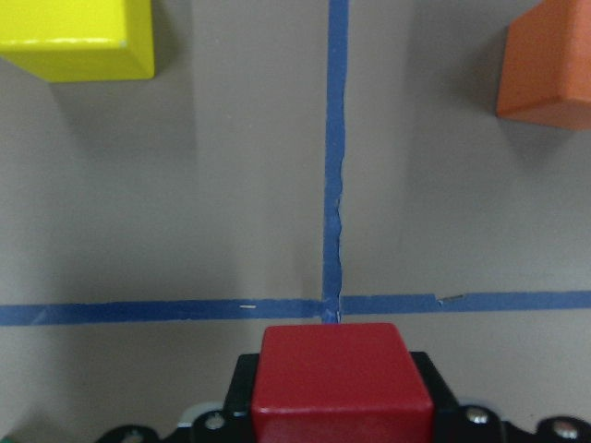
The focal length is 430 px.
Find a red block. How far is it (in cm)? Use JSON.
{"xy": [335, 383], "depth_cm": 13.2}
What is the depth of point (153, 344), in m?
0.21
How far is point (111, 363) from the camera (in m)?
0.21
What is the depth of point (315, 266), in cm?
21.4
